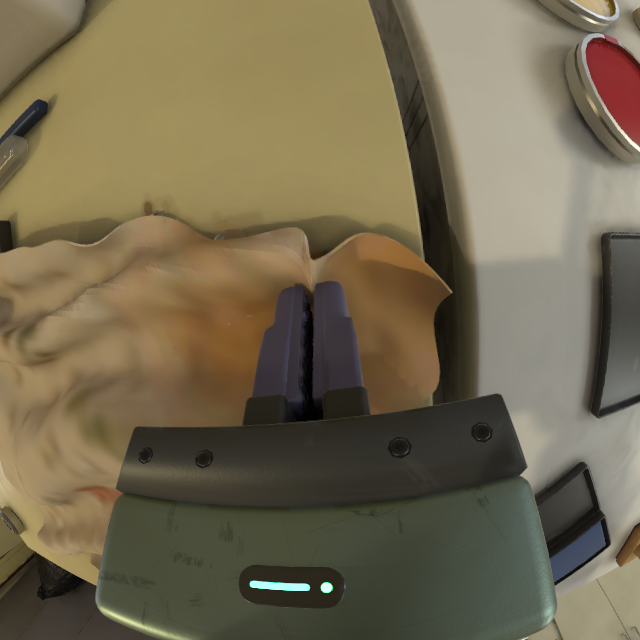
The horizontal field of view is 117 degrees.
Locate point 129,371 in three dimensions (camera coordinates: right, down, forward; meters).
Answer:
(-0.106, 0.029, 0.152)

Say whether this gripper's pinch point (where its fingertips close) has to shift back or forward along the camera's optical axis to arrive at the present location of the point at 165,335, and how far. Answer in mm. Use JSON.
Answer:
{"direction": "forward", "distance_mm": 19}

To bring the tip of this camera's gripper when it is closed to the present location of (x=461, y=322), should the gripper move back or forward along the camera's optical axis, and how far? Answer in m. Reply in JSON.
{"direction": "forward", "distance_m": 0.026}

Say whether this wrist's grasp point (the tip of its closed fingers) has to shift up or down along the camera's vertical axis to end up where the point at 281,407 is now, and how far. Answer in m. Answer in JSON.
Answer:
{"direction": "down", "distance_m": 0.023}

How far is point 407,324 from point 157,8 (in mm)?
258

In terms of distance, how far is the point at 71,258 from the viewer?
0.443 feet

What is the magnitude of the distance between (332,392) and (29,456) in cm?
24.1

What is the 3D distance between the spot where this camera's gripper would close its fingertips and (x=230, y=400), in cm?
5.5

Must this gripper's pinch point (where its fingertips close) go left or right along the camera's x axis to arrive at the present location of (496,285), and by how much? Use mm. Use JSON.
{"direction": "right", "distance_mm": 85}

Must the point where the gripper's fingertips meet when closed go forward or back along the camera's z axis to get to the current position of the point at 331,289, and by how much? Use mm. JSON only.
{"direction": "back", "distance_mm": 19}

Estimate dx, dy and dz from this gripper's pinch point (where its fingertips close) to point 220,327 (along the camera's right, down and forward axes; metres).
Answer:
(-0.047, 0.004, 0.015)

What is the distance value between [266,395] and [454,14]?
0.693 feet

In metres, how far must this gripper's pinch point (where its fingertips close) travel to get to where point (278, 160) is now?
0.076

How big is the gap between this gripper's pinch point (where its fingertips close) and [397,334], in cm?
3.7

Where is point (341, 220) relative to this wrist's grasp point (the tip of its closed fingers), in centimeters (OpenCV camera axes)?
(1.0, -4.4, 0.4)

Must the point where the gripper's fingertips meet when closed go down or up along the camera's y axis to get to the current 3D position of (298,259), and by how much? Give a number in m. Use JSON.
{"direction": "up", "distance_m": 0.022}

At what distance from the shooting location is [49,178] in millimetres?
144

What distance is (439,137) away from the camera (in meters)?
0.136

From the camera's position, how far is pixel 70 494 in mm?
172

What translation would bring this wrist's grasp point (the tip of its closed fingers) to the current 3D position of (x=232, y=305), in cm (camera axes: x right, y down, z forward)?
(-3.8, -0.6, 0.4)
